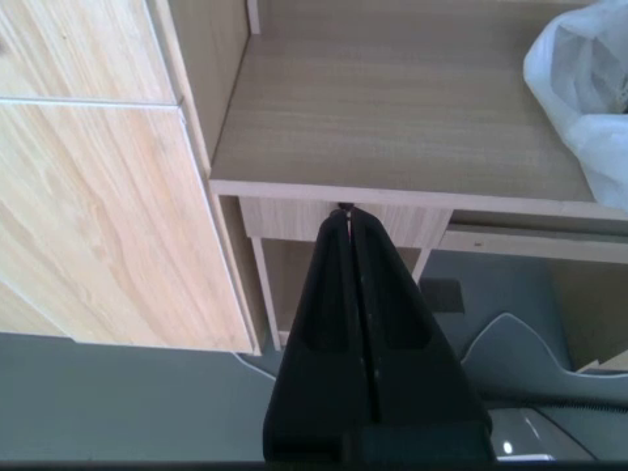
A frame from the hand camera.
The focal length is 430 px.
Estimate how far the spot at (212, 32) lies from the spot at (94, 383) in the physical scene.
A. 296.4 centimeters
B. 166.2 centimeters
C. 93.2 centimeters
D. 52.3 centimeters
C

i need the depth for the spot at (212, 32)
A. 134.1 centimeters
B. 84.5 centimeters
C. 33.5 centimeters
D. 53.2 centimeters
D

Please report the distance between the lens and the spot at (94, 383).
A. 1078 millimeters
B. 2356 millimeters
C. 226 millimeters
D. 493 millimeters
A

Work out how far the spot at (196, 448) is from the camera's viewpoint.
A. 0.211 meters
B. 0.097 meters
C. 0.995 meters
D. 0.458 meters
C

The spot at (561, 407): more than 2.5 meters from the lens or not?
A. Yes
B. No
B

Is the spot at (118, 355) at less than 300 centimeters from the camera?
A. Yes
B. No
A

